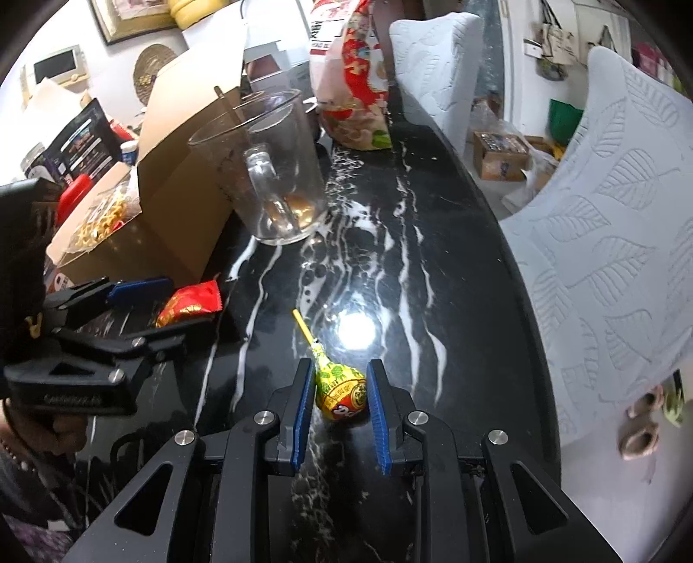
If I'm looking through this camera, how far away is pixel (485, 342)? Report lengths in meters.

0.133 m.

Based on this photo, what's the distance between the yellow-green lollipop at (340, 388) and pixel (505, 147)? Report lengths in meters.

1.650 m.

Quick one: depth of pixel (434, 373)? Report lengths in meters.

0.131 m.

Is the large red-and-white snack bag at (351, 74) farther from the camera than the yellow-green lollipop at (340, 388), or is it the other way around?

The large red-and-white snack bag.

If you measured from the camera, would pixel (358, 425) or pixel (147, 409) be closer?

Pixel (358, 425).

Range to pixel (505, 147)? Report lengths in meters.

1.138 m.

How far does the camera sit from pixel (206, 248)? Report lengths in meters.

0.226 m.

